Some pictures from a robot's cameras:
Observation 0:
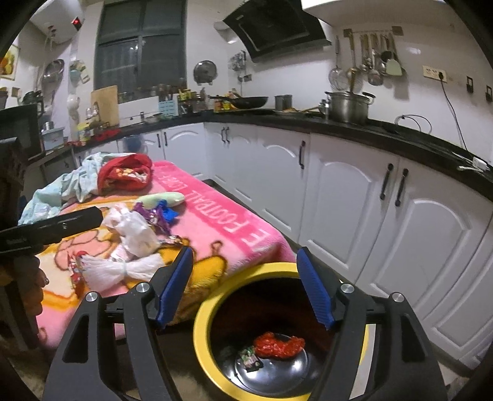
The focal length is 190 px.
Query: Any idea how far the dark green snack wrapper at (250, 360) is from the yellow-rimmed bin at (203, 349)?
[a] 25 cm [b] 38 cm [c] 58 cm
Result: a
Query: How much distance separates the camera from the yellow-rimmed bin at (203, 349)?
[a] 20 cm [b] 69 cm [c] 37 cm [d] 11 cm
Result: a
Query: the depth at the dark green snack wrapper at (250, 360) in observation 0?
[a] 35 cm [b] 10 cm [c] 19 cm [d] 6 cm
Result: a
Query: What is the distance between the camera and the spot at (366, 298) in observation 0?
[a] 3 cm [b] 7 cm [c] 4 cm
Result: b
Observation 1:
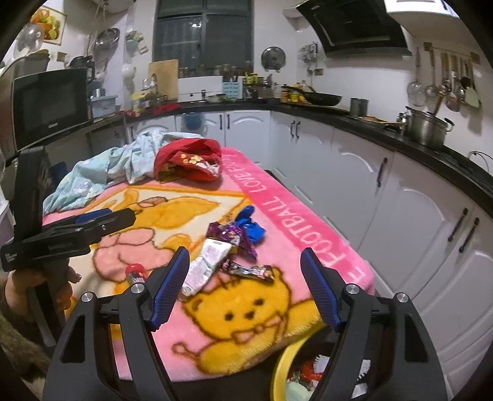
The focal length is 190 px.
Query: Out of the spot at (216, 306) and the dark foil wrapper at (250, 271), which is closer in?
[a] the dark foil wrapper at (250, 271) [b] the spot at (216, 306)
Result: b
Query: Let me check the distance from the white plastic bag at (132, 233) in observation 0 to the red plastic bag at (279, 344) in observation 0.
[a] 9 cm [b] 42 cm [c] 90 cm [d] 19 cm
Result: b
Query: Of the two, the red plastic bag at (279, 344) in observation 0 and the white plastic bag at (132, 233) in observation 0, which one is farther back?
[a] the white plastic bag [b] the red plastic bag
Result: b
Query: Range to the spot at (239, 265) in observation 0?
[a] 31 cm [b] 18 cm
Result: a
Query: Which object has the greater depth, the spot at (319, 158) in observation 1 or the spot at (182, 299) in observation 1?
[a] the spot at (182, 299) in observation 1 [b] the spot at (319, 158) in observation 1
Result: b
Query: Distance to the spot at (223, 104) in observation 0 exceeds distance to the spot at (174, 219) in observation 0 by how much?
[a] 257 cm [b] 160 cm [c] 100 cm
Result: b
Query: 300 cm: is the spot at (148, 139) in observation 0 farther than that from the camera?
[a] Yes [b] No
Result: b
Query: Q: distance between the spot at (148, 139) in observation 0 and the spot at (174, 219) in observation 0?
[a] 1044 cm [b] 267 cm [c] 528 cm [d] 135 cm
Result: d
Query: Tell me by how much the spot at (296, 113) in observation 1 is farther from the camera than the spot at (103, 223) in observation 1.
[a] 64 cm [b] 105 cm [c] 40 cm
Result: b
